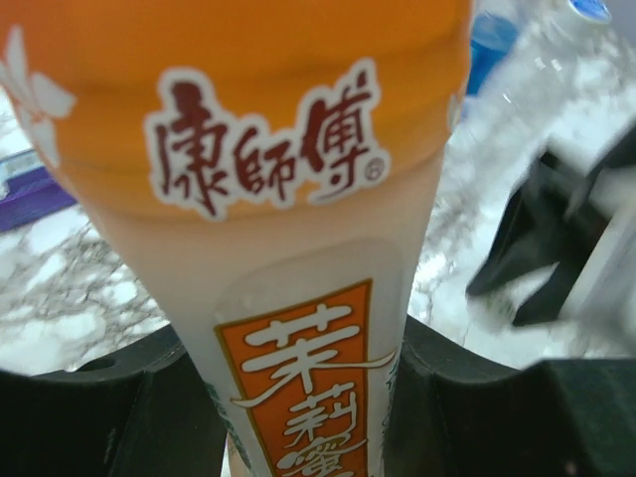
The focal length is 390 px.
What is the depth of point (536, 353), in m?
0.364
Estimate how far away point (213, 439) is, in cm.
10.2
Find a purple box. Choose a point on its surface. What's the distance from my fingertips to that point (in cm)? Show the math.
Where the fingertips would meet: at (304, 292), depth ≈ 14.9 cm
Purple box: at (32, 194), depth ≈ 34.7 cm
Ahead = object depth - fingertip depth = 34.7 - 14.9 = 19.8 cm
Right of the fingertips ≈ -25.3 cm
Down from the fingertips ≈ -6.3 cm
Total distance = √(ahead² + right² + down²) = √(19.8² + (-25.3)² + (-6.3)²) = 32.7 cm
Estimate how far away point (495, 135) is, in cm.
48.9
